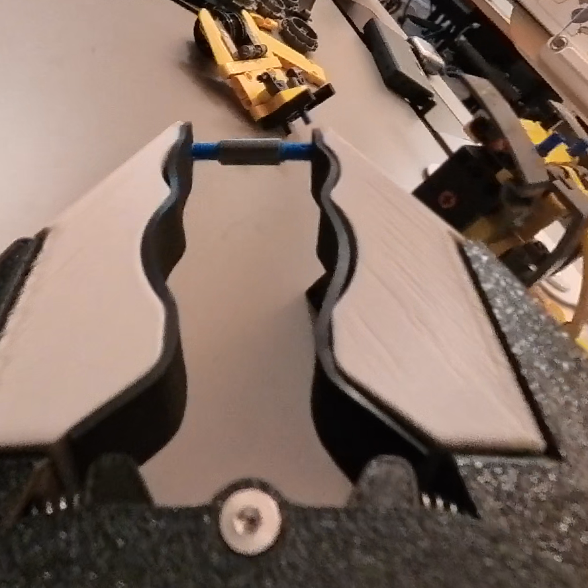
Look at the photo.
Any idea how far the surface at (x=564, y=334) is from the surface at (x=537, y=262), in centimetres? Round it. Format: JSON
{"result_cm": 15}
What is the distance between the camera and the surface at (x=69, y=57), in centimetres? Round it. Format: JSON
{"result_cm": 25}
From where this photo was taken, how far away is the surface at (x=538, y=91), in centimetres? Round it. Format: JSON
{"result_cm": 191}
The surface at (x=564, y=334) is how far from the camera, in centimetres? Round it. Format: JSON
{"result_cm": 8}
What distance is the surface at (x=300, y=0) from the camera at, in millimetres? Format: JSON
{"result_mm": 491}
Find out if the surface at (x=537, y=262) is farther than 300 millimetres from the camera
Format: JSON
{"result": false}
